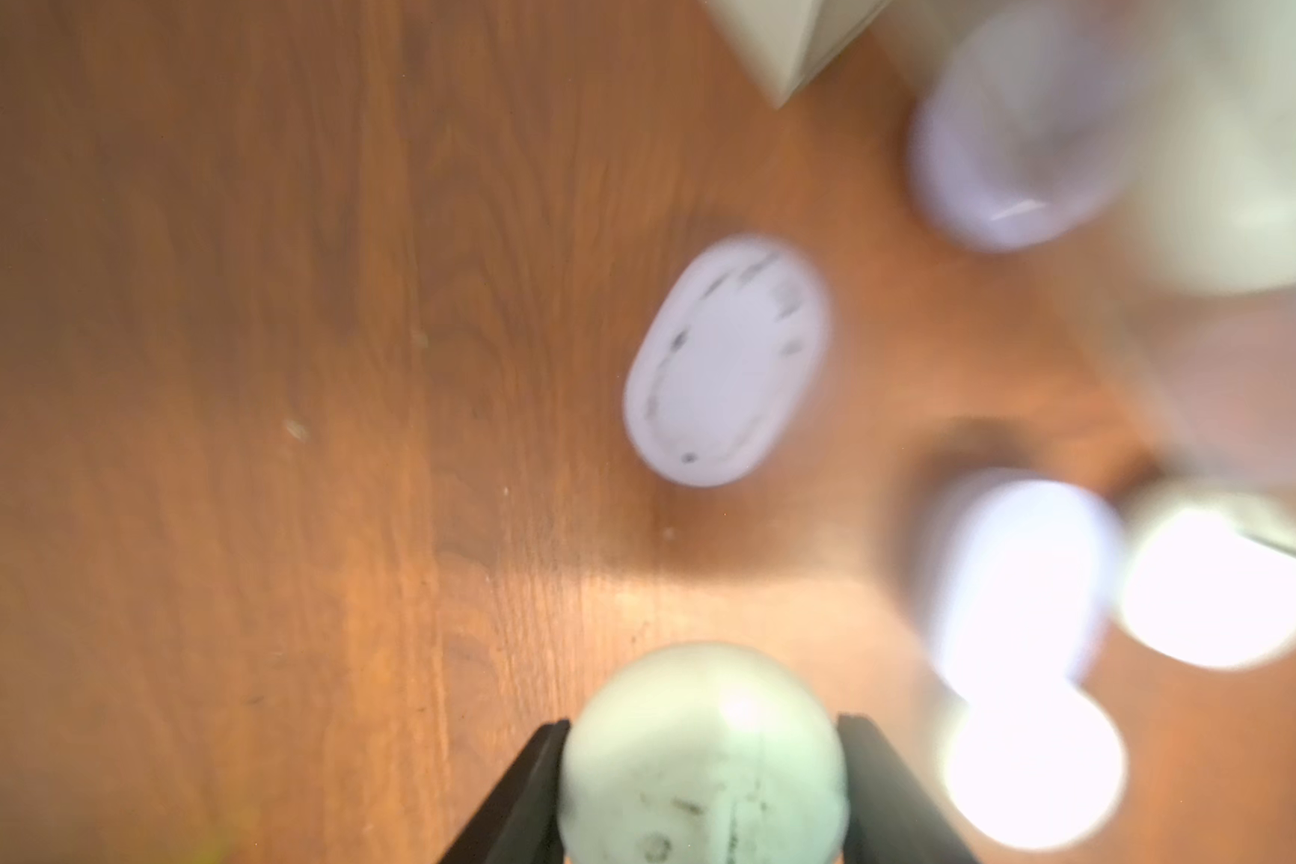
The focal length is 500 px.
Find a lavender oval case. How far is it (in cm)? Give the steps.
Location: (735, 345)
Endpoints: (653, 321), (799, 401)
Size in the image = √((799 - 653)² + (401 - 321)²) = 166 px
True size ≈ 3.8 cm
Depth = focal length × true size / size in the image = 500 × 3.8 / 166 = 11.4 cm
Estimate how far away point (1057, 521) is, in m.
0.12
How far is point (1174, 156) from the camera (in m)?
0.13
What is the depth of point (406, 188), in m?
0.13
